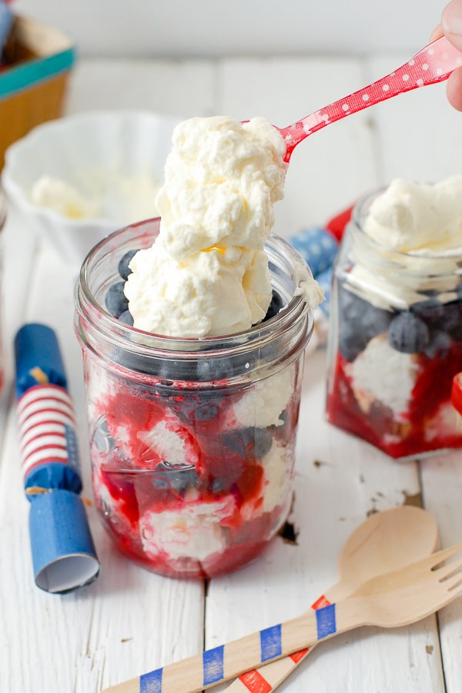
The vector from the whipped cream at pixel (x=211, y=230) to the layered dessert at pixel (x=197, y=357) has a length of 4.5 centimeters.
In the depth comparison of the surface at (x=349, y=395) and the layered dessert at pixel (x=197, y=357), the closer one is the layered dessert at pixel (x=197, y=357).
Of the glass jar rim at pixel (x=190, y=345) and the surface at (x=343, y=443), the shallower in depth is the glass jar rim at pixel (x=190, y=345).
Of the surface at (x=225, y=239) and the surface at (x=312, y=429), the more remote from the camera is the surface at (x=312, y=429).
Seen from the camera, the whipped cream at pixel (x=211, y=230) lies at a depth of 44.3 centimeters.
